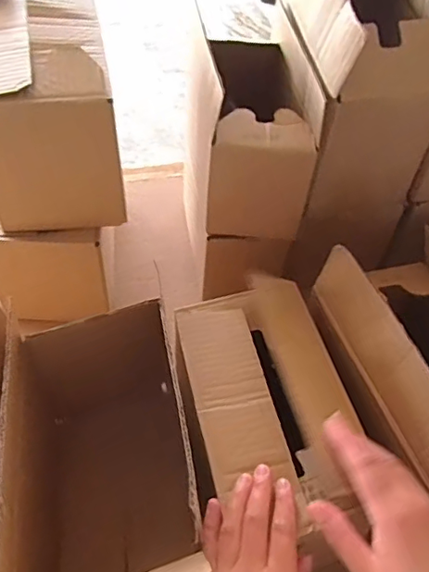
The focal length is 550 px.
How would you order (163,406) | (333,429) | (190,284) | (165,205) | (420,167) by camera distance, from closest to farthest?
(333,429) < (163,406) < (420,167) < (190,284) < (165,205)

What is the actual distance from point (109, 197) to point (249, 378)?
0.232 m

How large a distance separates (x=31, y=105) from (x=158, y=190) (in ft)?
1.322

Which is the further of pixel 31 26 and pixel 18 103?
pixel 31 26

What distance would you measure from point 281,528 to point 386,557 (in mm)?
73

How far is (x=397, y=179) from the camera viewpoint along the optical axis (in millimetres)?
621

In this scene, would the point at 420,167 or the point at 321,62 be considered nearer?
the point at 321,62

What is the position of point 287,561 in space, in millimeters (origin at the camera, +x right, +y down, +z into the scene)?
(50, 187, 367)

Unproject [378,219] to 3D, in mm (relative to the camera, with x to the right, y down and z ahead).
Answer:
(200, -80, 664)

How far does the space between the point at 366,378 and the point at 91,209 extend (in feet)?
1.038

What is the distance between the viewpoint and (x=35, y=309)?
2.134 feet

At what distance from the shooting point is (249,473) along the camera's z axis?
424mm

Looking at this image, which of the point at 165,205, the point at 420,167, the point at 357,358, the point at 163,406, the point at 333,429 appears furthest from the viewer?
the point at 165,205

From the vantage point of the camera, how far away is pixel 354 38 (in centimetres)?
46.4

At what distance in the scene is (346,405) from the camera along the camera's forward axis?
457 millimetres

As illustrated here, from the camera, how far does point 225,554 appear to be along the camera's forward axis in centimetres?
37.4

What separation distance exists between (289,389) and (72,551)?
0.276 meters

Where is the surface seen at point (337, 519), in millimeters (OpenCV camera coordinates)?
(84, 158, 367)

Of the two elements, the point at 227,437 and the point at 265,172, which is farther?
the point at 265,172

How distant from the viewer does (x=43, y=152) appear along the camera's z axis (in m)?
0.498

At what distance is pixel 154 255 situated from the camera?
0.789 metres

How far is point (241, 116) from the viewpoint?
0.551 m

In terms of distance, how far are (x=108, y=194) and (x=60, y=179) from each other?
0.050 meters
